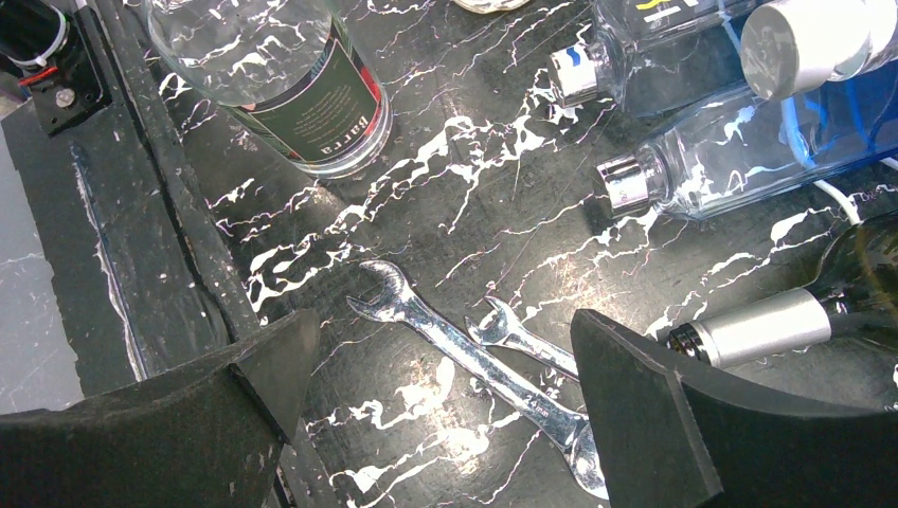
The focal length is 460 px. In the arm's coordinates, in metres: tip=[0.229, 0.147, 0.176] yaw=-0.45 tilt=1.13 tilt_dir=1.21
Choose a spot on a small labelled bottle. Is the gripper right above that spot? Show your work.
Small labelled bottle: at (266, 55)
Spot straight below the gripper: (491, 347)
Error right in the image ≈ -0.098 m
Error up in the image ≈ 0.141 m
Image right, in the arm's axes = (cos(yaw), sin(yaw)) = (cos(-0.45), sin(-0.45)) = (0.900, -0.435)
Image up, in the arm's axes = (-sin(yaw), cos(yaw)) = (0.435, 0.900)
Move = error right * image right + error up * image up = -0.098 * (0.900, -0.435) + 0.141 * (0.435, 0.900) = (-0.027, 0.170) m
Target = tip + move = (0.229, 0.147) + (-0.027, 0.170) = (0.202, 0.317) m
Length of the move = sqrt((-0.027)^2 + 0.170^2) = 0.172 m
Lined up (within 0.02 m)? 0.172 >= 0.02, so no
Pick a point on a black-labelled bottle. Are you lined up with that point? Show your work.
Black-labelled bottle: at (659, 58)
Spot straight below the gripper: (491, 347)
Error right in the image ≈ 0.106 m
Error up in the image ≈ 0.151 m
Image right, in the arm's axes = (cos(yaw), sin(yaw)) = (cos(-0.45), sin(-0.45)) = (0.900, -0.435)
Image up, in the arm's axes = (-sin(yaw), cos(yaw)) = (0.435, 0.900)
Move = error right * image right + error up * image up = 0.106 * (0.900, -0.435) + 0.151 * (0.435, 0.900) = (0.161, 0.090) m
Target = tip + move = (0.229, 0.147) + (0.161, 0.090) = (0.390, 0.237) m
Length of the move = sqrt(0.161^2 + 0.090^2) = 0.184 m
Lined up (within 0.02 m)? 0.184 >= 0.02, so no
